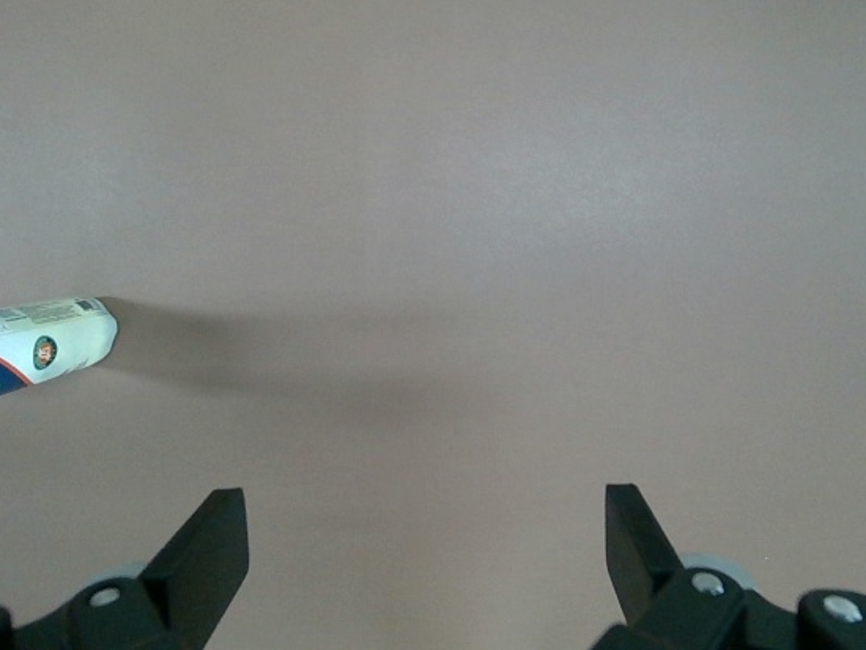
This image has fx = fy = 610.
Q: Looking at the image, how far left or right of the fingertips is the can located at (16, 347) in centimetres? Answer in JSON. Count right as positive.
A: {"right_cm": -33.0}
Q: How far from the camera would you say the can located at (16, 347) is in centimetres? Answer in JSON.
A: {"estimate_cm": 46.0}
